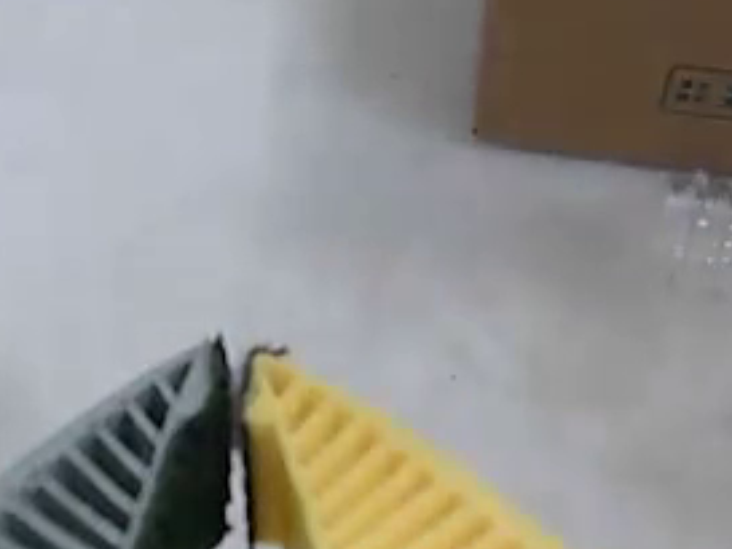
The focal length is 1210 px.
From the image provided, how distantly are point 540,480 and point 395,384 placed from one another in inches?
1.23

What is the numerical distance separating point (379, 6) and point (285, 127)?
0.041 meters

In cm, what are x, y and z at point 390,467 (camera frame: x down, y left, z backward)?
(1.9, -0.2, -12.0)

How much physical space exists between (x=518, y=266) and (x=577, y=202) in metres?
0.020

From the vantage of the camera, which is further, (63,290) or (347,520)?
(63,290)

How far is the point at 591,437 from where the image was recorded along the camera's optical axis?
0.735 feet

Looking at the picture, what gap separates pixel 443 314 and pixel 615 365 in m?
0.033

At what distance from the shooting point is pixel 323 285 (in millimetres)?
243

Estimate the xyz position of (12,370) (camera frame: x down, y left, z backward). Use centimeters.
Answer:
(1.9, 6.9, -23.6)

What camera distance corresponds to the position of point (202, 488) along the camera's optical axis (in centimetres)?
12.4

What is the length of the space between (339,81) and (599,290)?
7.6 centimetres

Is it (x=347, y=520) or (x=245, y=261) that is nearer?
(x=347, y=520)

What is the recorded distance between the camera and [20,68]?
27.5cm

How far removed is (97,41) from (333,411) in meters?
0.175

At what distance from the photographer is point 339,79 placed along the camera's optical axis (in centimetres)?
27.1

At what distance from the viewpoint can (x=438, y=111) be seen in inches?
10.42

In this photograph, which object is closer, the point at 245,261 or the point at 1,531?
the point at 1,531

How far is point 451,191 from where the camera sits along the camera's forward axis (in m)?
0.253

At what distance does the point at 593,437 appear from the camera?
8.82 inches

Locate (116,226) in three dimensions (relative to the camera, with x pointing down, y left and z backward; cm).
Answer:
(-1.0, 5.2, -25.2)

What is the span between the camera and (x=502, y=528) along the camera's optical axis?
109mm
